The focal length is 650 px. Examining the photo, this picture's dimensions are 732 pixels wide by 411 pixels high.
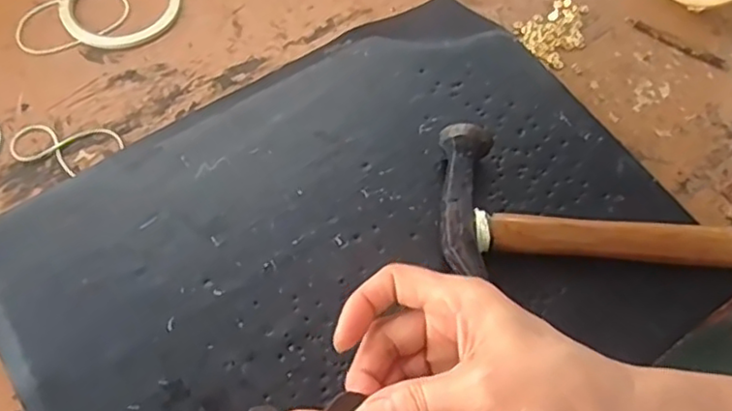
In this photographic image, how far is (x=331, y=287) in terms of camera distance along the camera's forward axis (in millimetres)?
409

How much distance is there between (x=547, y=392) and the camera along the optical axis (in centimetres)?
28.3

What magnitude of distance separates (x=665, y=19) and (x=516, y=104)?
17.3cm

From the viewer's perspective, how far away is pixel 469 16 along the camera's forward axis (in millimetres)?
529

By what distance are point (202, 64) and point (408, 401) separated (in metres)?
0.32

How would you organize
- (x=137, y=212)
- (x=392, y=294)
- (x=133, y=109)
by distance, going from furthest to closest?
(x=133, y=109) → (x=137, y=212) → (x=392, y=294)

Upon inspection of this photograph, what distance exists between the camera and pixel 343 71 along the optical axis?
0.48 metres

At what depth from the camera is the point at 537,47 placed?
1.710 feet

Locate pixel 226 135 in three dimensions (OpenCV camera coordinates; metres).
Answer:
(-0.098, -0.049, 0.454)

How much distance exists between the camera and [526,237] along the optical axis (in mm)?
405

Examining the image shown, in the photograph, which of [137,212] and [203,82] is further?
[203,82]

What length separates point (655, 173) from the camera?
1.547 ft

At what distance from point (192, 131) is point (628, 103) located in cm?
33.3

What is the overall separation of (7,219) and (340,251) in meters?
0.21

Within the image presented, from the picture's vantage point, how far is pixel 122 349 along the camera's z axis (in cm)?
38.8

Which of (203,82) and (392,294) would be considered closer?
(392,294)

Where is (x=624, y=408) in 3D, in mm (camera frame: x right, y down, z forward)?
(115, 90, 295)

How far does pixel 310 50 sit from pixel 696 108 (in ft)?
1.01

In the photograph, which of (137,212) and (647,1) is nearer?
(137,212)

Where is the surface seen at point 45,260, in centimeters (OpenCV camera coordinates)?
(-20.0, 3.4, 40.9)

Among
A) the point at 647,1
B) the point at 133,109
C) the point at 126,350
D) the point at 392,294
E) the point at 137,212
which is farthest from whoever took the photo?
the point at 647,1

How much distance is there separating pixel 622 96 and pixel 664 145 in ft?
0.17

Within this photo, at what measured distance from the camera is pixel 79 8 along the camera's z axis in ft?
1.70
